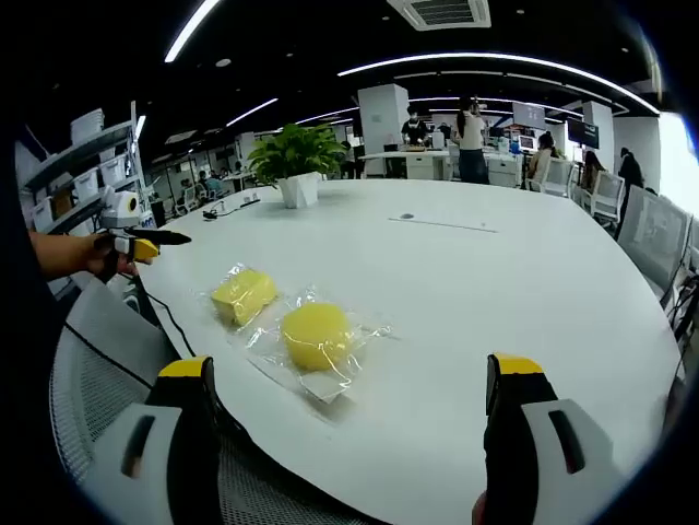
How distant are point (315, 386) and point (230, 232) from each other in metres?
0.73

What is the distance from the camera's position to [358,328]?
0.919 ft

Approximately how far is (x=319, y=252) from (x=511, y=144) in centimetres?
552.2

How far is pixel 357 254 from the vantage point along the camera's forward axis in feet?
1.55

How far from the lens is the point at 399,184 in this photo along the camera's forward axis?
112.9cm

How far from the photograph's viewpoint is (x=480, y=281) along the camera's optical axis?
333 mm

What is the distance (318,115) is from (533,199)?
590.3cm

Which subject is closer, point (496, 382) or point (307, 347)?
point (496, 382)

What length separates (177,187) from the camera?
497.4cm

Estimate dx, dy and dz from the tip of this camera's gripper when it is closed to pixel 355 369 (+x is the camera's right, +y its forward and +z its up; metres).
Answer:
(-0.007, 0.096, -0.061)

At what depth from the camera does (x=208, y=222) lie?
1.01 m

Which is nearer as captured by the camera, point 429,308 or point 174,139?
point 429,308

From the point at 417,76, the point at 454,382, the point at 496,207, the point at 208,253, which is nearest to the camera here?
the point at 454,382

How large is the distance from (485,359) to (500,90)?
6563 mm

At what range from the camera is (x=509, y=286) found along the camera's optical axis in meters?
0.31

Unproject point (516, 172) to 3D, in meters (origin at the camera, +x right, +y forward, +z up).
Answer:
(2.122, 2.252, 1.117)

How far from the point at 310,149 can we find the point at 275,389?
2.578ft

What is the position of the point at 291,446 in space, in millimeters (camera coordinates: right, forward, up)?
(-52, 145, -162)

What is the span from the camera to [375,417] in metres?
0.17

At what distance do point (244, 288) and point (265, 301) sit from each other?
0.133 ft

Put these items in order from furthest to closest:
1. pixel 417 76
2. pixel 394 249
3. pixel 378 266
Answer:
1. pixel 417 76
2. pixel 394 249
3. pixel 378 266

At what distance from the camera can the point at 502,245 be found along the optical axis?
1.430 feet

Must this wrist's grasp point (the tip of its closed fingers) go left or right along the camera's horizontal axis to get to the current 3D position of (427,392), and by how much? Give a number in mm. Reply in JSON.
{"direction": "right", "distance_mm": 62}

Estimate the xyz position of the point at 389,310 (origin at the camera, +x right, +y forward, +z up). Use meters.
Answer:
(0.052, 0.306, -0.069)

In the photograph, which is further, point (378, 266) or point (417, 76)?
point (417, 76)

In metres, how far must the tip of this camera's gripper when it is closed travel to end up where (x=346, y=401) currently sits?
0.10

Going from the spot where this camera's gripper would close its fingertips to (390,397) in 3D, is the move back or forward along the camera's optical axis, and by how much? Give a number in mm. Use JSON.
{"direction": "forward", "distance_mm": 60}
